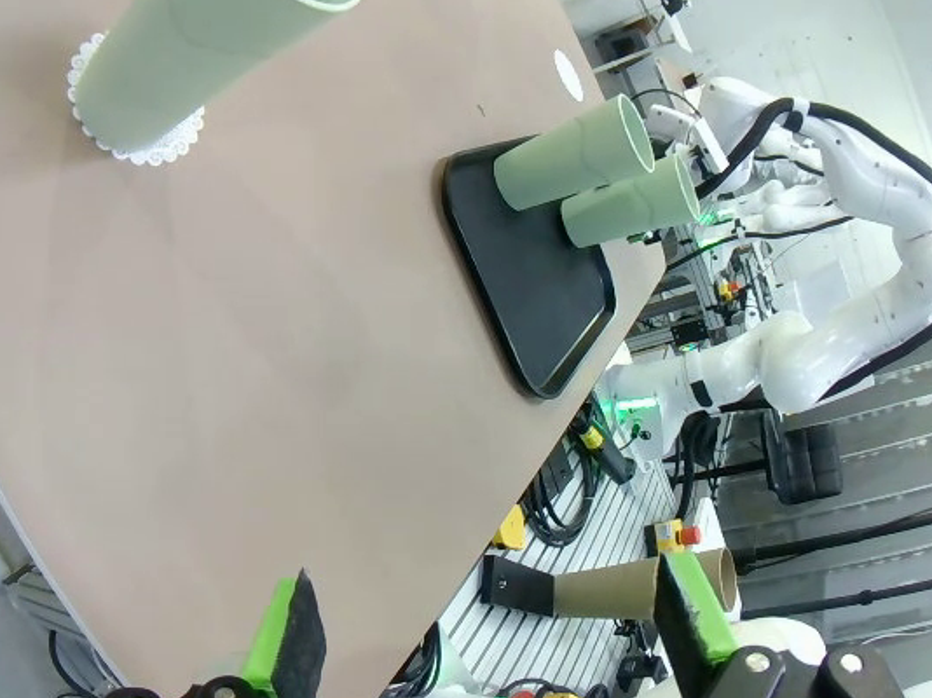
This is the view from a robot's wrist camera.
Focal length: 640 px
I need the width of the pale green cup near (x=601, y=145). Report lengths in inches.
2.6 in
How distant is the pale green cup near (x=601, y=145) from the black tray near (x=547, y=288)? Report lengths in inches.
7.3 in
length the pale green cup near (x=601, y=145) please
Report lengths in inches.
6.6 in
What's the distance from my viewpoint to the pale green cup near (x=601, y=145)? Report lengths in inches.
22.9 in
